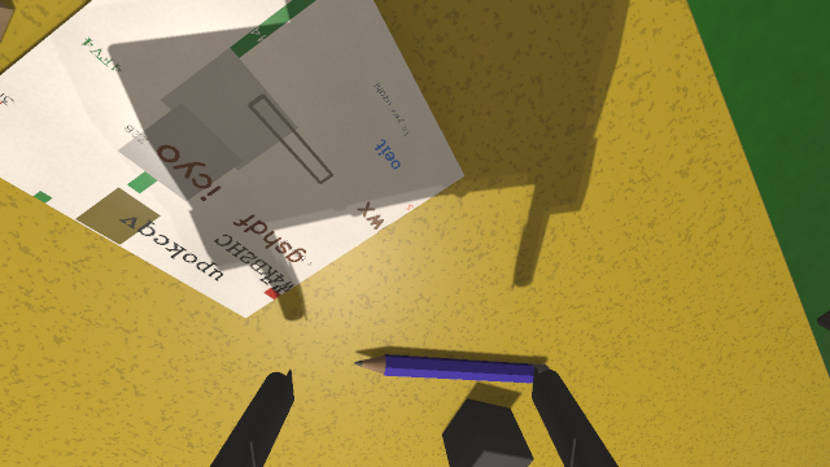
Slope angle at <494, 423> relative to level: 90°
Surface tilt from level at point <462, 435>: 90°
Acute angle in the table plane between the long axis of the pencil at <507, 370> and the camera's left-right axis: 13°
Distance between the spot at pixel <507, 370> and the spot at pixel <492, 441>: 33 millimeters
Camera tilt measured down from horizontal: 64°
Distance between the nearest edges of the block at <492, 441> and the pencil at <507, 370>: 19 millimeters
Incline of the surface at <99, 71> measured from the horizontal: 15°
